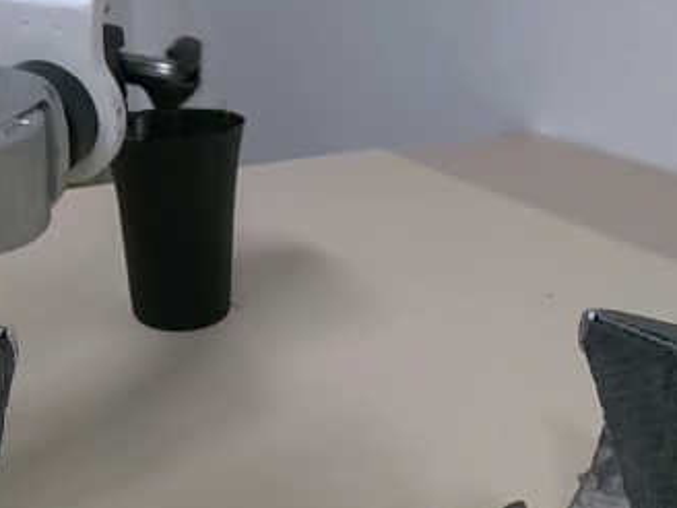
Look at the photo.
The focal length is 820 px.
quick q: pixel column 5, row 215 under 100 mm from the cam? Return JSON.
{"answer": false}
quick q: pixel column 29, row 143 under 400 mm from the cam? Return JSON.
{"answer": true}
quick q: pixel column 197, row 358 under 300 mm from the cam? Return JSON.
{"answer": false}
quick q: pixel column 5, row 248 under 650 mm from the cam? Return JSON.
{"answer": true}
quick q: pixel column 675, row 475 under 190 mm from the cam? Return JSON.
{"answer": true}
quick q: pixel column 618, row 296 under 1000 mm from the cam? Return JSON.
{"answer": true}
